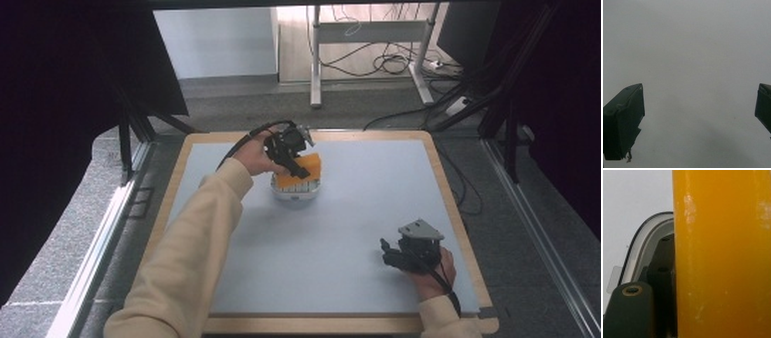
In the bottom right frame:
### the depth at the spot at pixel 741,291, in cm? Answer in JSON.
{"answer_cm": 7.4}

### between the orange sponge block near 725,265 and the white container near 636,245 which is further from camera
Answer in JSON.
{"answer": "white container"}

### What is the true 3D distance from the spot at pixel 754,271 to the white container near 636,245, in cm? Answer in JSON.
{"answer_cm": 12.2}

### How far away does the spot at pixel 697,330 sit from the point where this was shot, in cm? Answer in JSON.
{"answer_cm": 7.3}

